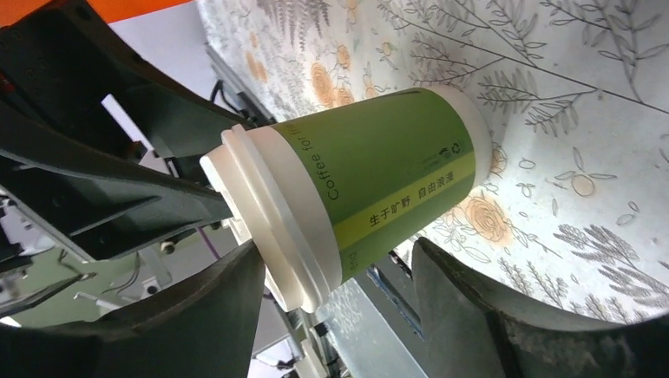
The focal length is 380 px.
Depth to the spot at pixel (343, 280), please. Measure in centimeters. Leave out the unit.
Answer:
14.7
The cup located at (377, 179) and the spot at pixel (204, 221): which one is nearer to the camera?
Answer:
cup located at (377, 179)
How far do you reckon the spot at pixel (652, 209) is from the cup located at (377, 179), in centimeters? Leave out the unit.
Answer:
9.5
closer one? the spot at pixel (533, 319) / the spot at pixel (278, 2)
Answer:
spot at pixel (533, 319)
I want to know how far the spot at pixel (337, 213) is from the camera. Measure in centimeters. Leave out the unit.
Answer:
13.4
